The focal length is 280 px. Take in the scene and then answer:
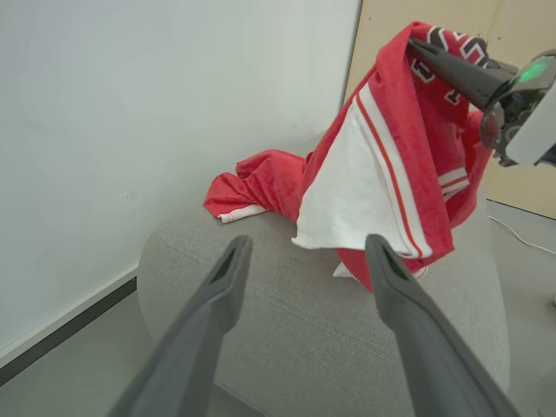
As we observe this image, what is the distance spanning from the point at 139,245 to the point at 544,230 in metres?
1.74

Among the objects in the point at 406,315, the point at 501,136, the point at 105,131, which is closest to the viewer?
the point at 406,315

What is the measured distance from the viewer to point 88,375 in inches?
22.12

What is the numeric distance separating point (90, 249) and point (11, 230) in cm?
15.1

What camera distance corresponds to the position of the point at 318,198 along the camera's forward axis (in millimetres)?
233

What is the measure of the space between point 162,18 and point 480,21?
1284 millimetres

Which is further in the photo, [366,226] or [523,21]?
[523,21]

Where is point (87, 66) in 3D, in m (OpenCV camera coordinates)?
(-0.326, -0.244, 0.507)

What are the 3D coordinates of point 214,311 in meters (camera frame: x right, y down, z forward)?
(-0.018, 0.029, 0.079)

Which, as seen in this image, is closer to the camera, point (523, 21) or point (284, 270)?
point (284, 270)

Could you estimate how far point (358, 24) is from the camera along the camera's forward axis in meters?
1.48

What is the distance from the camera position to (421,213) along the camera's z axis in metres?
0.20

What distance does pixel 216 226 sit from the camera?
0.45m

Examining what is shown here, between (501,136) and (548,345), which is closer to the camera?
(501,136)

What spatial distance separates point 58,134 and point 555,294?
1.42m

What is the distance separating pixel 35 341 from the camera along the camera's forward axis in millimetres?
559

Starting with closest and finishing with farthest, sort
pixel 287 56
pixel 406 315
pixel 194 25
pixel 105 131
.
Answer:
1. pixel 406 315
2. pixel 105 131
3. pixel 194 25
4. pixel 287 56

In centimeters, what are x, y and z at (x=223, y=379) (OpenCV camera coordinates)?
(-8.6, 26.8, 43.5)

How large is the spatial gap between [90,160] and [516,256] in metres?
1.46

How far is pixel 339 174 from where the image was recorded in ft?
0.72

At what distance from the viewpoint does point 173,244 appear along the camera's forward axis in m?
0.43

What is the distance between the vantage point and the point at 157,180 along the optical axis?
71.7 cm

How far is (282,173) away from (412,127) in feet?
0.78
